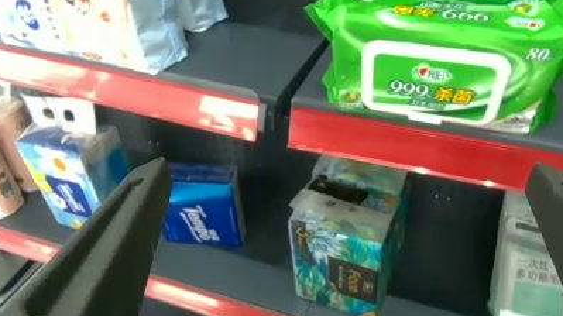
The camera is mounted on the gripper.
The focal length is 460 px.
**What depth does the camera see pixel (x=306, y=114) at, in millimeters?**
Around 474 millimeters.

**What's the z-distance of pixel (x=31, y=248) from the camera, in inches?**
Around 35.3 inches.

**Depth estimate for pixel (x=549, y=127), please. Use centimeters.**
Around 40.7 centimeters.

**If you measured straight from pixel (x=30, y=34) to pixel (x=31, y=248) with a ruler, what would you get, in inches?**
Around 18.7 inches.

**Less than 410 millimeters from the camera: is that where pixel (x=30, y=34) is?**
No.

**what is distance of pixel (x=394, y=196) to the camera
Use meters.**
Around 0.673 meters.

